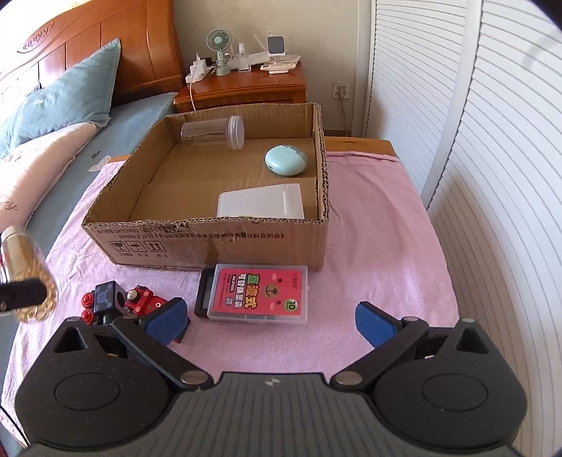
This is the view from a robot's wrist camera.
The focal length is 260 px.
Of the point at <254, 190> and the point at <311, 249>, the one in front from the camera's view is the point at <311, 249>.
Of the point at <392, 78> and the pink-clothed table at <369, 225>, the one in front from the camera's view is the pink-clothed table at <369, 225>.
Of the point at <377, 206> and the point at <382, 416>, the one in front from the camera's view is the point at <382, 416>.
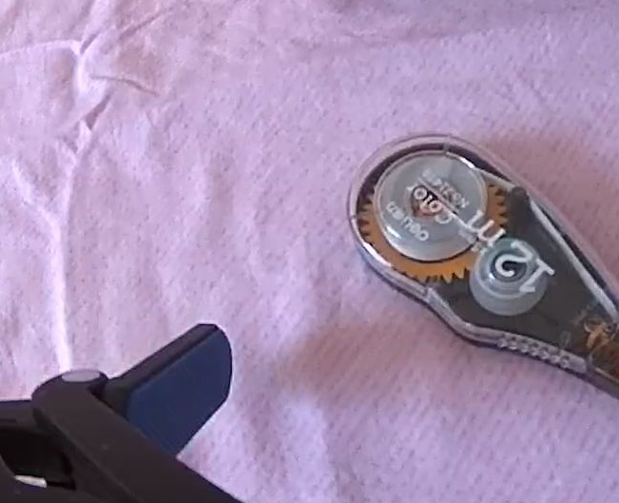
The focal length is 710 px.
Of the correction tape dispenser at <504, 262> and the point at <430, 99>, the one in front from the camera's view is the correction tape dispenser at <504, 262>.
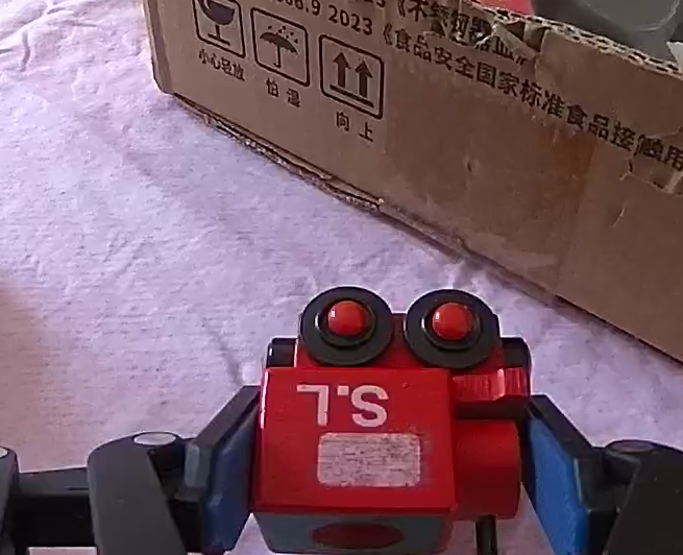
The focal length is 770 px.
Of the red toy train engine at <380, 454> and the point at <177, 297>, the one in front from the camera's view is the red toy train engine at <380, 454>.
